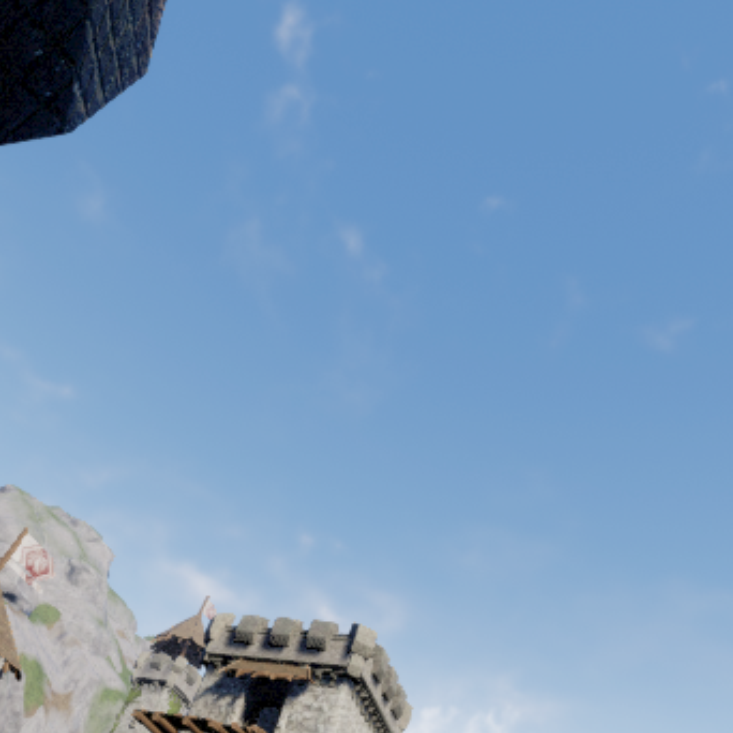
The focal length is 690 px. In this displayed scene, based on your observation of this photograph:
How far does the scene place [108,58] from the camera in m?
4.92

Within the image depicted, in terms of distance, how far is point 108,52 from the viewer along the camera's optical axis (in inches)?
192

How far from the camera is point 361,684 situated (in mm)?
39004

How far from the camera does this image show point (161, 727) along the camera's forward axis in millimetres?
37909

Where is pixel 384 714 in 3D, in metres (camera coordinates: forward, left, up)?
(42.21, -1.16, -23.20)

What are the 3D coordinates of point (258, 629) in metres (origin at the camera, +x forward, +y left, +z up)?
(42.31, 7.01, -17.18)

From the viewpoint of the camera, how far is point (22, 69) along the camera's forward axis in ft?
14.1

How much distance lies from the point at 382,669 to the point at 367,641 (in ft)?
9.46

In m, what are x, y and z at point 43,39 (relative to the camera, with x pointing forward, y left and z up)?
(4.26, 1.81, 1.77)

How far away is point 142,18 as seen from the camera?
5136mm

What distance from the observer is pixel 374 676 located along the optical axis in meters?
40.5

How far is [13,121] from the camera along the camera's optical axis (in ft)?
14.7

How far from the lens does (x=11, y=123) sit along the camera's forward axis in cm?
449
